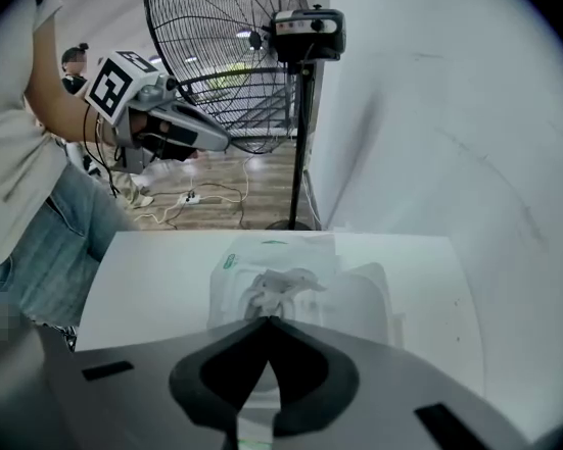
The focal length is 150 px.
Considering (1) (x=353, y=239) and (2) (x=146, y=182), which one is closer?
(1) (x=353, y=239)

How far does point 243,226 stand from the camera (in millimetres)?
1028

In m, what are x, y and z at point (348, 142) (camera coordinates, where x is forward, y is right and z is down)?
(0.608, 0.289, -0.358)

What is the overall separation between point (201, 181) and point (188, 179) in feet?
0.529

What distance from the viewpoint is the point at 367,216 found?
0.481m

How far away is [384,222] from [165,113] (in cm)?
50.4

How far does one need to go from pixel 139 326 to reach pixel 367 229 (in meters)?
0.580

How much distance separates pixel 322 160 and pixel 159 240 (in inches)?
40.51

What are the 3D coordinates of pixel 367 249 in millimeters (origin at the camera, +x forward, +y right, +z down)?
(184, 110, 30)

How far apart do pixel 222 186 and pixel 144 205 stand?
74.4cm

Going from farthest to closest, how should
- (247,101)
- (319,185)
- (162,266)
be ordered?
(247,101), (319,185), (162,266)

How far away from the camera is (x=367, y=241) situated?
0.192m

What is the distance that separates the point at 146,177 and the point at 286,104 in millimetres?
1838

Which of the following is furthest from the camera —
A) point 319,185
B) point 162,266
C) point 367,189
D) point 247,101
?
point 247,101

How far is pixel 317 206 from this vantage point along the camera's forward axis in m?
1.097

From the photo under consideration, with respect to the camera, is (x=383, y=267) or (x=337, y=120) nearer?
(x=383, y=267)

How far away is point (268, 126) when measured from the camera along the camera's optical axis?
188.7cm

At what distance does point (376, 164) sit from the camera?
1.412ft

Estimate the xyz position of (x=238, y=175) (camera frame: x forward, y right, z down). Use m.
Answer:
(1.373, -0.390, -0.467)

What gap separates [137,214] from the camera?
1037mm

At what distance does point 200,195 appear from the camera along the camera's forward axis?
119.1 cm

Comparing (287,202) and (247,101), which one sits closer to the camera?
(287,202)

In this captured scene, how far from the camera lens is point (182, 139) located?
0.156 metres
